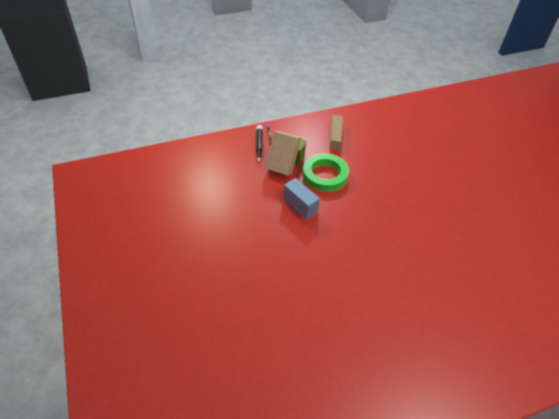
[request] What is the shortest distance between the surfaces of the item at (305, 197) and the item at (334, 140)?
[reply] 19.0cm
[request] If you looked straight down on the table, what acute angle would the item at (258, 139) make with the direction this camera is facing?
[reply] 3°
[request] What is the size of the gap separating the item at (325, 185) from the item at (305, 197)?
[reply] 4.4cm
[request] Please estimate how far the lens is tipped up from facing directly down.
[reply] 41°
